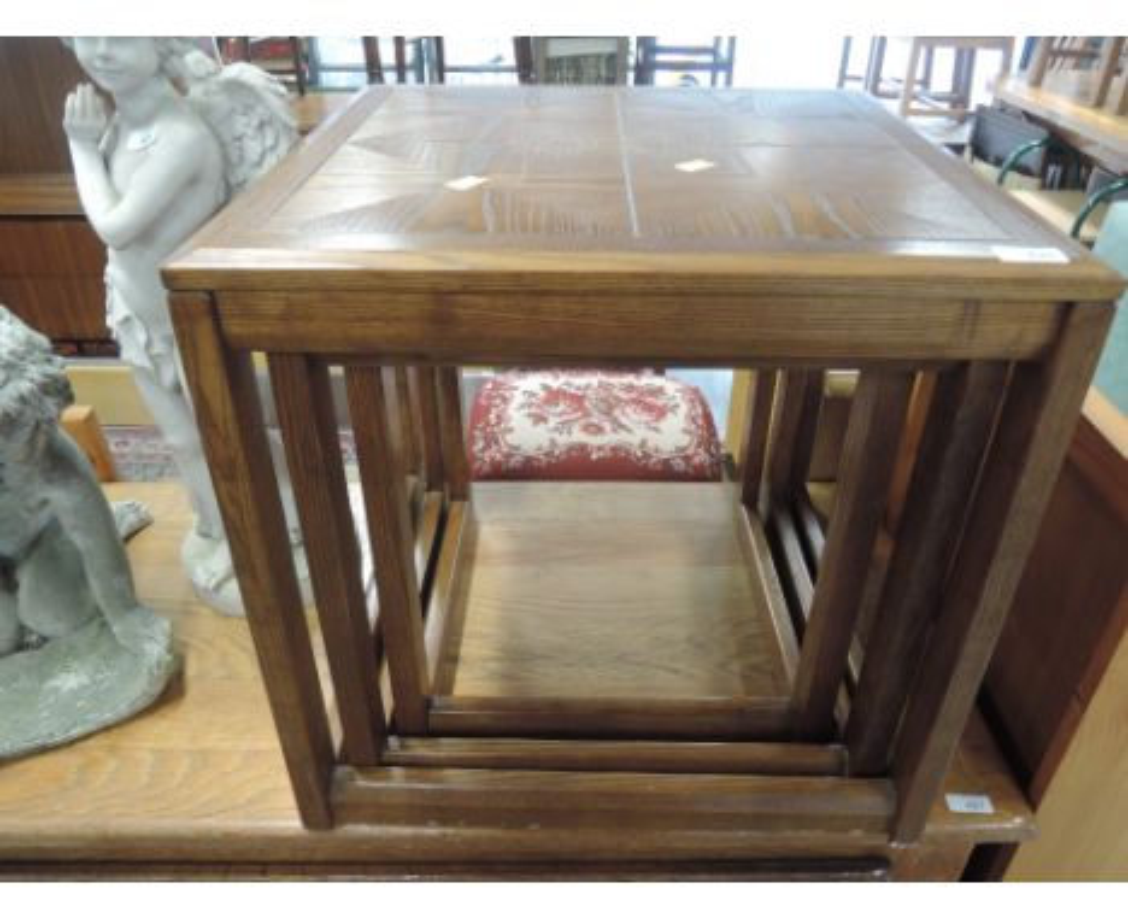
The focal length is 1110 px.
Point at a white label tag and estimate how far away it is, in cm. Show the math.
Position in the image: (1030, 254)
Edge pixels: (991, 249), (1068, 259)
Span in the image = sqrt((1068 - 991)^2 + (259 - 249)^2) = 78 px
Physical span: about 3.9 cm
Depth = focal length * physical span / span in the image = 1110 * 3.9 / 78 = 55.5 cm
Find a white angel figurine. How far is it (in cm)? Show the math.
Position in the image: (160, 208)
Edge pixels: (160, 39), (203, 599)
Span in the image = sqrt((203 - 160)^2 + (599 - 39)^2) = 562 px
Physical span: about 38.8 cm
Depth = focal length * physical span / span in the image = 1110 * 38.8 / 562 = 76.6 cm
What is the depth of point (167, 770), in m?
0.786
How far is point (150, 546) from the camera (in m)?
0.995
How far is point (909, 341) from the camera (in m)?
0.563
